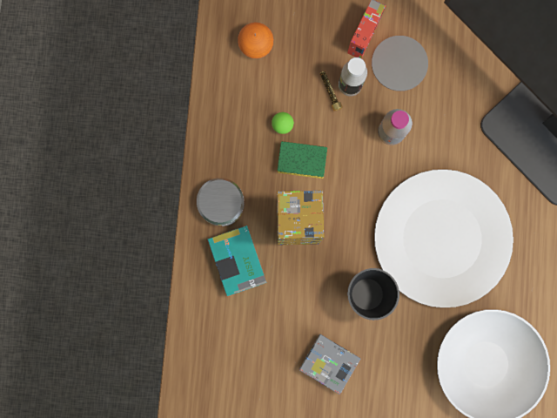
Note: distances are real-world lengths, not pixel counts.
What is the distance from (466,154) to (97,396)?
4.563ft

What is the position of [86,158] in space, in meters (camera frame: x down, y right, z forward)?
(-0.150, -0.564, 2.563)

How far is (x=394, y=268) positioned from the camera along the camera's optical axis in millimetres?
1574

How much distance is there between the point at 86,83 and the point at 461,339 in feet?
4.886

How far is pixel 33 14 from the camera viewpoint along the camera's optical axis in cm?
260.6

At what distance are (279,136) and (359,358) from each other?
16.86 inches

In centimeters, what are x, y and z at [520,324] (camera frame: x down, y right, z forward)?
(20.3, 42.7, 153.6)

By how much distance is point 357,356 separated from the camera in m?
1.544

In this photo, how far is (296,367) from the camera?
1.569m

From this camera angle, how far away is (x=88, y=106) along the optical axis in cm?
257.8

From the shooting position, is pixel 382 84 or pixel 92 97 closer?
pixel 382 84

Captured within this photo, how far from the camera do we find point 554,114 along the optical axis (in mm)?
1505

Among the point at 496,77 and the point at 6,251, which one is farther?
the point at 6,251

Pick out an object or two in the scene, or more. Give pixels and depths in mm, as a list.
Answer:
- can (220,201): 1564 mm
- box (300,217): 1410 mm

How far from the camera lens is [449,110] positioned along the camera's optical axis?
1.617 m

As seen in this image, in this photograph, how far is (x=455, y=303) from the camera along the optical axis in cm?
156.4

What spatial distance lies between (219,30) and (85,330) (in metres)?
1.201
